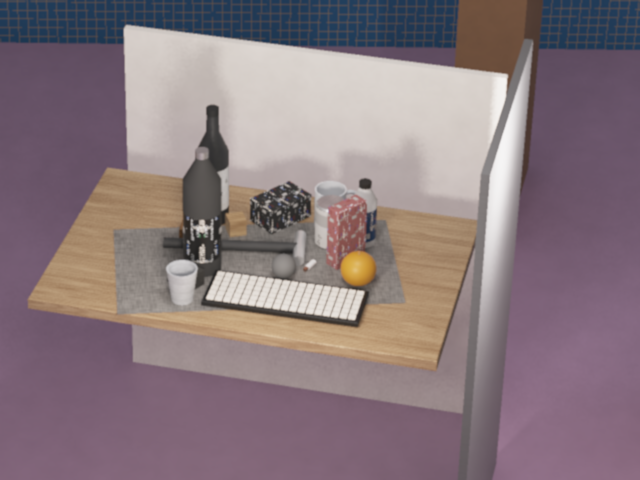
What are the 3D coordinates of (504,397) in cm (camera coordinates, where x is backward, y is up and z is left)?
(-586.7, -42.2, -49.4)

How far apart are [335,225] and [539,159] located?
2.057m

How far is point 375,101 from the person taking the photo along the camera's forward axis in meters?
5.355

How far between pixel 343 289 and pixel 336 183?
33.6 cm

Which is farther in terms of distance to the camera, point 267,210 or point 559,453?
point 559,453

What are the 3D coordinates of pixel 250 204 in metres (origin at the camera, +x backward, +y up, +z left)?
(-5.178, 0.084, 0.164)

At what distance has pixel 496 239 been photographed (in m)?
4.781

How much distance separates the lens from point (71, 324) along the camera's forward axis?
6.101 meters

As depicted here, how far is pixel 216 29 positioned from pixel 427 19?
0.720 metres

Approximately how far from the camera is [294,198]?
16.972ft

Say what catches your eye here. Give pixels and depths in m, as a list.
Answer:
- box (280, 207): 5.138 m
- cube (236, 224): 5.127 m

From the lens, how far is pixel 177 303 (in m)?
4.903

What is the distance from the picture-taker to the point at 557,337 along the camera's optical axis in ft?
20.029

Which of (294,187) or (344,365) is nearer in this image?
(294,187)

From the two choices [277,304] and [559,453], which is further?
[559,453]

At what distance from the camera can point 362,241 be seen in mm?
5055

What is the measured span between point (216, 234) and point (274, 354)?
947mm

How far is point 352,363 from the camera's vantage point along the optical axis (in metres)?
5.796
